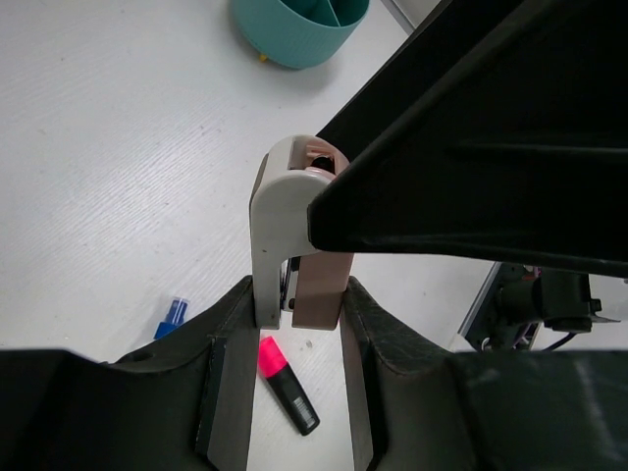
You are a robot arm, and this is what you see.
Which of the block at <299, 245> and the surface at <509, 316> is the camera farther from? The surface at <509, 316>.
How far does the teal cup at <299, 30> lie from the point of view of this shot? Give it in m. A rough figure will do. 0.40 meters.
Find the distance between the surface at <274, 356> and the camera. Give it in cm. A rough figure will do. 38 centimeters.
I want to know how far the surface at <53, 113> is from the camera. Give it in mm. 349 millimeters.
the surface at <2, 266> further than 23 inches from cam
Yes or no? No.
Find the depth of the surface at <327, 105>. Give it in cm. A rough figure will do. 50 centimeters.
